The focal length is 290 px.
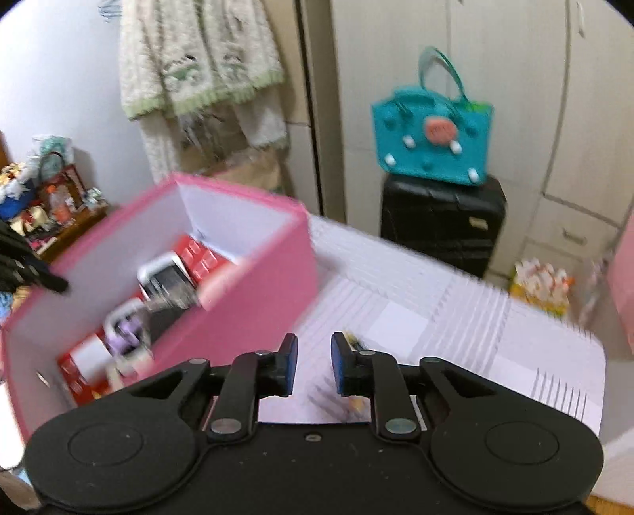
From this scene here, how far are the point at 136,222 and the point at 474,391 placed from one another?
14.18 inches

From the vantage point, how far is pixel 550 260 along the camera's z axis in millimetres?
828

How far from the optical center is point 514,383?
0.719 ft

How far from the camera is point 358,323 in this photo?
0.292m

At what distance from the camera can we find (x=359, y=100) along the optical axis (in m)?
0.830

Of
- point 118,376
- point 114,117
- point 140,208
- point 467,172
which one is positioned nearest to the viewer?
point 118,376

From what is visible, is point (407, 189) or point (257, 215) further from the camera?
point (407, 189)

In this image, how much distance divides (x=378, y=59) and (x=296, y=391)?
91.2 cm

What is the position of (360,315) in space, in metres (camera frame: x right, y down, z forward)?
(0.049, 0.041, 0.298)

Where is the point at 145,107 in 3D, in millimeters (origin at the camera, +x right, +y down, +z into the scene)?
(-503, -505, 675)

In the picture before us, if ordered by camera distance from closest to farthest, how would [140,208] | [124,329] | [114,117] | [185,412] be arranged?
[185,412]
[124,329]
[140,208]
[114,117]

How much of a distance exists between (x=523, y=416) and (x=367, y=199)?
110.0 centimetres

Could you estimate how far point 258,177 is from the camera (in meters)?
1.133

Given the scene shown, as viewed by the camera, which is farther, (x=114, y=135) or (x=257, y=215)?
(x=114, y=135)

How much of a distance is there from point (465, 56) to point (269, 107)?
0.781 meters

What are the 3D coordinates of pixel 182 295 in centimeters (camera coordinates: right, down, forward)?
(-13.6, 2.1, 28.9)

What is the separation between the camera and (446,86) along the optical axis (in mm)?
663

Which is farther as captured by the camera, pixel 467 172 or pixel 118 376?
pixel 467 172

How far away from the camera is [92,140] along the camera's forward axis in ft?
3.337

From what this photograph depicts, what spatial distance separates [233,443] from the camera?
0.169ft

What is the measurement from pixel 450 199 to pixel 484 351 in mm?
555

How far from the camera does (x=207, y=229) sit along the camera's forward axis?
36.1 cm

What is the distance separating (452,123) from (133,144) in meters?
1.452
